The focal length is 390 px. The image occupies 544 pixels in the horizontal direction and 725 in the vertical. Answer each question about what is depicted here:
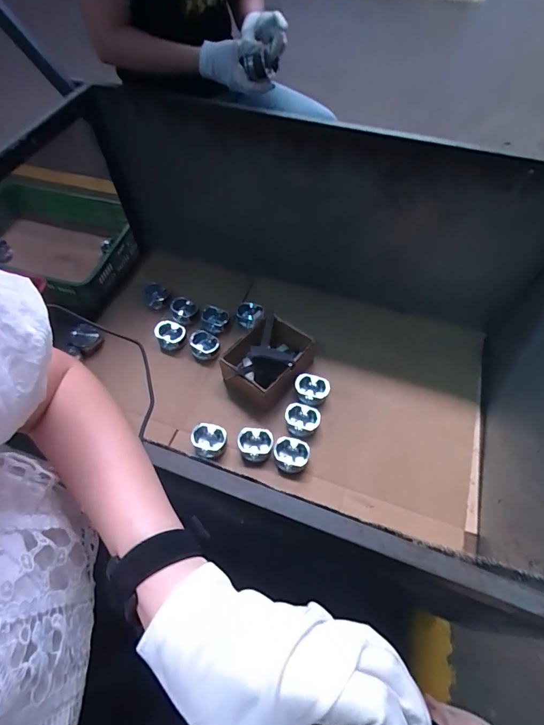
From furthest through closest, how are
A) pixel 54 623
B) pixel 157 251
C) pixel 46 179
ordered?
pixel 46 179 → pixel 157 251 → pixel 54 623

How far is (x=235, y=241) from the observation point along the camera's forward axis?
1.149 m

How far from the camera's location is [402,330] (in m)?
1.030

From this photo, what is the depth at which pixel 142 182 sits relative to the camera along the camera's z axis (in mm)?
921

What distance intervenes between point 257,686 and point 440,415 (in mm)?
880

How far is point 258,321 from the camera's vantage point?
99.0 cm

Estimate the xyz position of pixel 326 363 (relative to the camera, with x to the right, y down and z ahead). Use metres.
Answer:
(0.144, 0.003, 1.023)

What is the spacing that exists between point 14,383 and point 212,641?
17.9 cm

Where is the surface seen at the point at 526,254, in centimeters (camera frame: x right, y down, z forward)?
(54.8, -23.4, 84.3)

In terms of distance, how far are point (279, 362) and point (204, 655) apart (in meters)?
0.718

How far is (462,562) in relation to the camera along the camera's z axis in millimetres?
356

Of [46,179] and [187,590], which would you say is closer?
[187,590]

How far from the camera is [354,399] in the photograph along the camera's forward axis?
3.167 ft

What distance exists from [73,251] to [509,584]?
1558 mm

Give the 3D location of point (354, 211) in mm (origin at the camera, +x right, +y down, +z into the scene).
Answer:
(209, -386, 985)

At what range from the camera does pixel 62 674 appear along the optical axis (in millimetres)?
258

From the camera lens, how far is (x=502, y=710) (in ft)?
2.676

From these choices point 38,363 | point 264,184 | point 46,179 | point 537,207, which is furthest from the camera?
point 46,179

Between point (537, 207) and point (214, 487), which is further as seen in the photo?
point (537, 207)

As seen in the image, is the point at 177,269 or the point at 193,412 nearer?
the point at 193,412

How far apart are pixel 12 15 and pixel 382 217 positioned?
0.846 m

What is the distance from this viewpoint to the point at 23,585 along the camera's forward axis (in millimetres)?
233

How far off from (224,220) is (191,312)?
272mm
